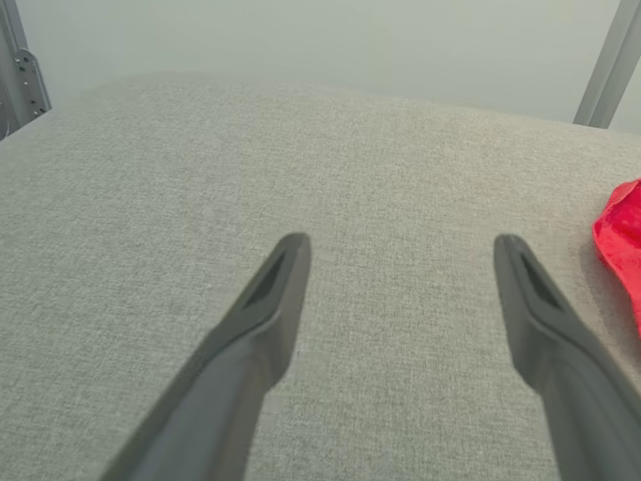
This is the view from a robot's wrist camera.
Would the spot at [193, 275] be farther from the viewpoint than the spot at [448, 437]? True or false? True
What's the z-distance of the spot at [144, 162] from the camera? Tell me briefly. The spot at [144, 162] lies at roughly 339 mm from the camera.
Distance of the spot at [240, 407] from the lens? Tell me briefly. Relative to the camera, the spot at [240, 407] sits at a depth of 73 mm.
